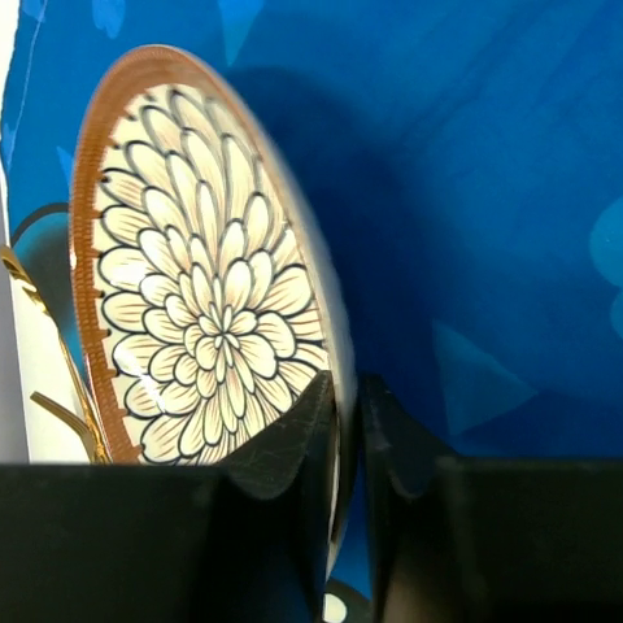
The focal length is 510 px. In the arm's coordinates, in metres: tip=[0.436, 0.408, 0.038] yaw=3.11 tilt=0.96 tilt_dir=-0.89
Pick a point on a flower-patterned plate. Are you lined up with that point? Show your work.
Flower-patterned plate: pixel (212, 314)
Where the gripper would land if it went straight down: (391, 366)
Gap right in the image ≈ -0.089 m
Gap up in the image ≈ 0.006 m
Image right, in the arm's axes = (cos(yaw), sin(yaw)) = (cos(3.11), sin(3.11)) = (-1.000, 0.032)
Image up, in the arm's axes = (-sin(yaw), cos(yaw)) = (-0.032, -1.000)
Move = gap right × image right + gap up × image up = -0.089 × (-1.000, 0.032) + 0.006 × (-0.032, -1.000) = (0.089, -0.009) m
New position = tip + move = (0.436, 0.408) + (0.089, -0.009) = (0.525, 0.399) m
Length of the move = √(0.089² + (-0.009)²) = 0.089 m
Lined up (within 0.02 m)? 0.089 ≥ 0.02, so no
